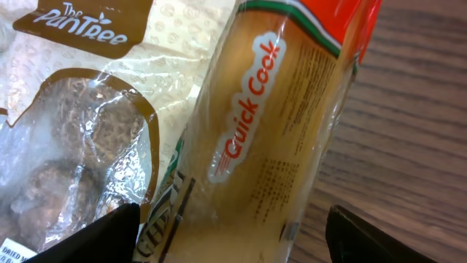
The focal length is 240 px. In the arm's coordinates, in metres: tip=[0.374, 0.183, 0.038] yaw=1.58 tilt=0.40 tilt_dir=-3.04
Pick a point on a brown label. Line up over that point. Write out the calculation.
Brown label: at (98, 25)
Where the gripper would land: (230, 217)
Offset right in the image ≈ -0.069 m
Offset up in the image ≈ 0.088 m
Image right, in the arm's axes = (cos(yaw), sin(yaw)) = (cos(1.58), sin(1.58)) = (-0.009, 1.000)
Image up, in the arm's axes = (-sin(yaw), cos(yaw)) = (-1.000, -0.009)
Move = offset right · image right + offset up · image up = -0.069 · (-0.009, 1.000) + 0.088 · (-1.000, -0.009) = (-0.087, -0.070) m
Target = tip + move = (0.374, 0.183) + (-0.087, -0.070) = (0.287, 0.113) m
Length of the move = √((-0.087)² + (-0.070)²) = 0.112 m
Already lined up (within 0.02 m)? 0.112 ≥ 0.02, so no
